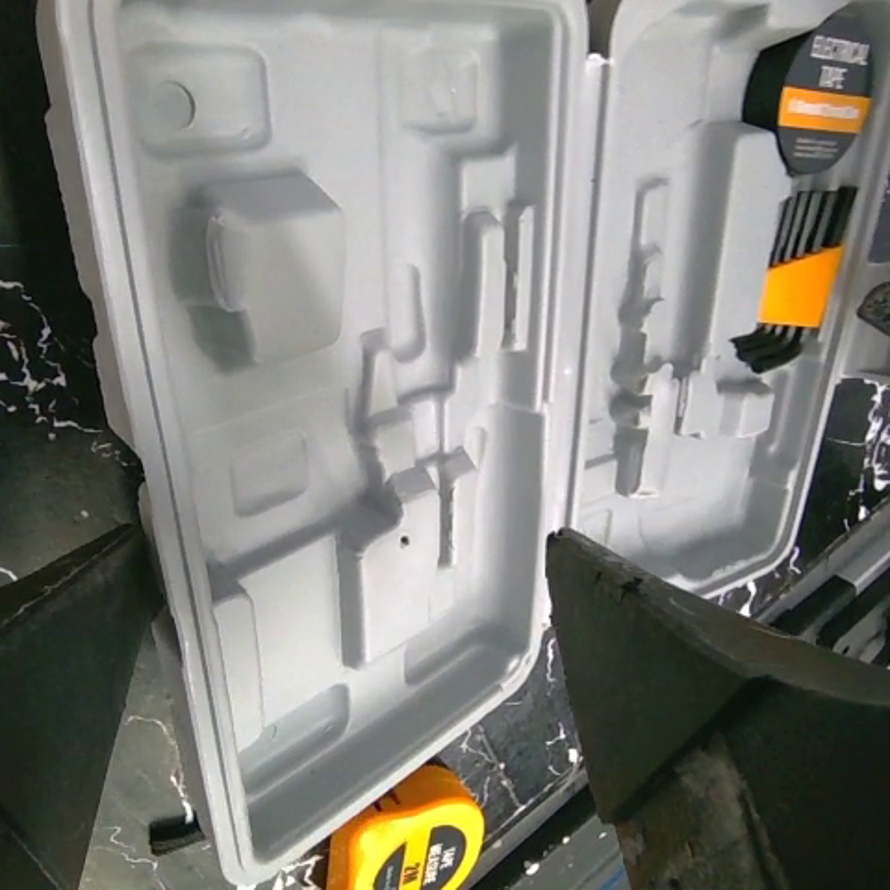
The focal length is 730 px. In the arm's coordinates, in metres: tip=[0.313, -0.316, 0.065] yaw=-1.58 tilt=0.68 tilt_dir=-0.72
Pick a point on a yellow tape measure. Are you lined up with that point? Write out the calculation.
Yellow tape measure: at (416, 842)
Going straight down, the gripper lands at: (295, 497)
Offset right in the picture: about 0.048 m
Offset up in the picture: about -0.149 m
Picture right, in the arm's axes = (cos(yaw), sin(yaw)) = (cos(-1.58), sin(-1.58)) = (-0.009, -1.000)
Picture up, in the arm's axes = (-sin(yaw), cos(yaw)) = (1.000, -0.009)
Move = offset right * picture right + offset up * picture up = 0.048 * (-0.009, -1.000) + (-0.149) * (1.000, -0.009) = (-0.149, -0.047) m
New position = tip + move = (0.313, -0.316) + (-0.149, -0.047) = (0.164, -0.363) m
Length of the move = sqrt((-0.149)^2 + (-0.047)^2) = 0.156 m
Lined up (within 0.02 m)? 0.156 >= 0.02, so no
